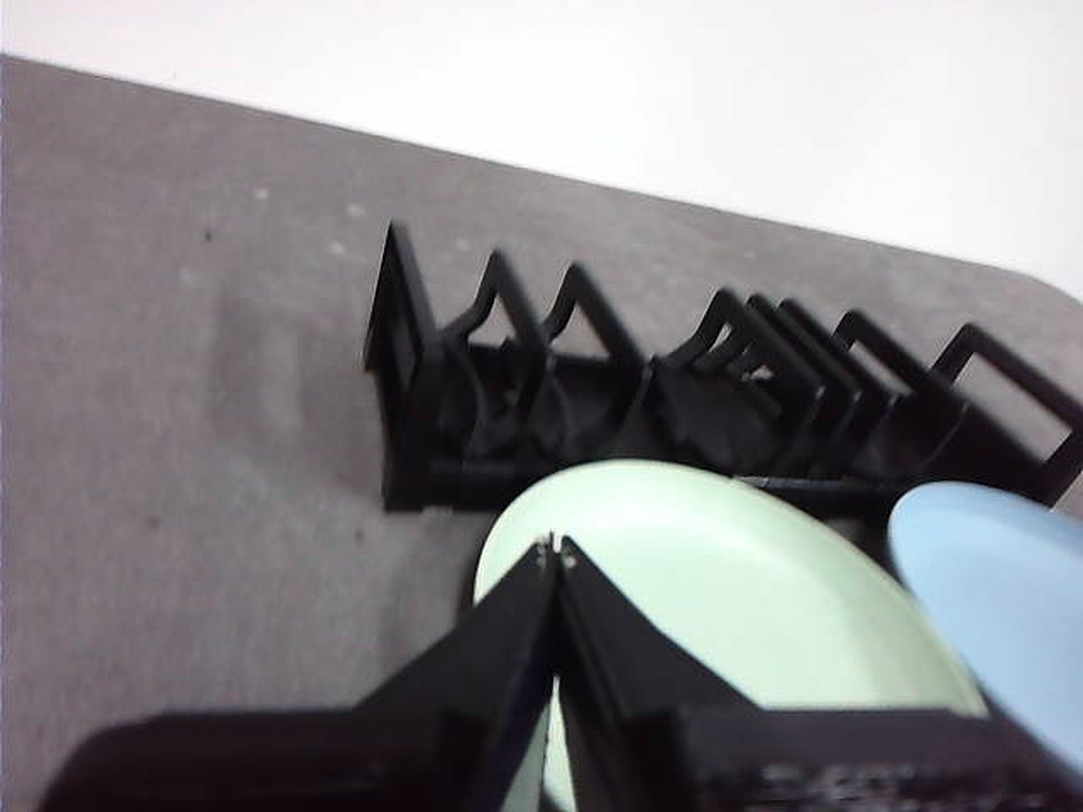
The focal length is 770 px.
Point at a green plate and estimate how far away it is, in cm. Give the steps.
Location: (747, 594)
Edges: (511, 505), (966, 674)
Span in pixels = √((966 - 511)² + (674 - 505)²) = 485 px
Real span ≈ 19.7 cm
Depth = focal length × real span / span in pixels = 770 × 19.7 / 485 = 31.3 cm
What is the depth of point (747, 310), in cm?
42.5
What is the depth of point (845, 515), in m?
0.419
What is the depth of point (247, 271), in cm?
43.8
